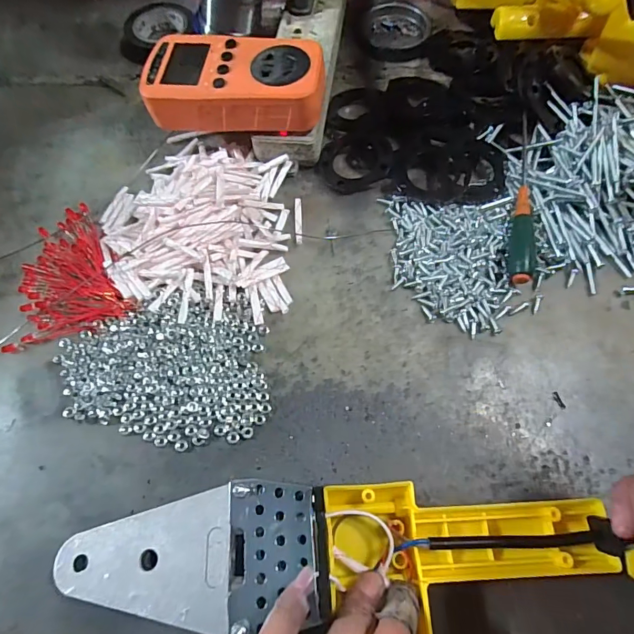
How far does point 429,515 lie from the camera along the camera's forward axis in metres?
0.222

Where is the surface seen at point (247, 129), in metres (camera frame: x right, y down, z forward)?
(-0.051, -0.137, 0.302)

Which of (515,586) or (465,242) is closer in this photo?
(515,586)

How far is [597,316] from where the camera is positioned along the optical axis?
0.936ft

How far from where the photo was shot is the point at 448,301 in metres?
0.285

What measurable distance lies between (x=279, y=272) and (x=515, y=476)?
19.8cm

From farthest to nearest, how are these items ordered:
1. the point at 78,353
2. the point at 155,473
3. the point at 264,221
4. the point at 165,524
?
the point at 264,221
the point at 78,353
the point at 155,473
the point at 165,524

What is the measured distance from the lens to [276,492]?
0.217 m

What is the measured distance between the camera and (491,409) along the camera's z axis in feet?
0.851

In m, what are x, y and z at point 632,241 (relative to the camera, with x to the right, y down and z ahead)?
(0.226, -0.054, 0.297)

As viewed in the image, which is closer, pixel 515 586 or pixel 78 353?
pixel 515 586

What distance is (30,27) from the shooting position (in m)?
0.400

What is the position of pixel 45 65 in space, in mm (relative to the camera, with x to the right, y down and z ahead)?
(-248, -229, 378)

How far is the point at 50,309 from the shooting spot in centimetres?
28.5

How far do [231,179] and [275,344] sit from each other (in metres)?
0.133

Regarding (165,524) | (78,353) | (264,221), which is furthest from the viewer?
(264,221)

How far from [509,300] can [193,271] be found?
0.720ft

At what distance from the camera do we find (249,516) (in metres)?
0.214

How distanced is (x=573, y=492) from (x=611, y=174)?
22.4 centimetres

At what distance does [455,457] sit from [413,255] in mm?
139

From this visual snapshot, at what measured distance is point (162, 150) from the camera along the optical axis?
338 millimetres

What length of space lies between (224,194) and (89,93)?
0.185 meters

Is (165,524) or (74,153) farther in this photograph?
(74,153)
